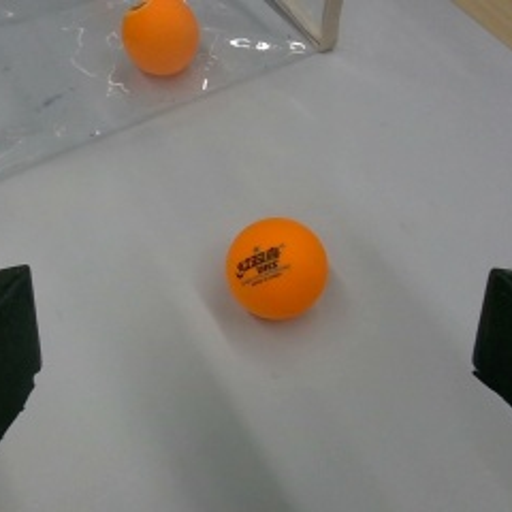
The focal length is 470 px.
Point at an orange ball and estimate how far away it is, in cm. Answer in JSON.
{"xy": [276, 254], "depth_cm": 16.6}
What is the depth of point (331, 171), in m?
0.231
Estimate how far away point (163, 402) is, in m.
0.177
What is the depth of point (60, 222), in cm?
21.1
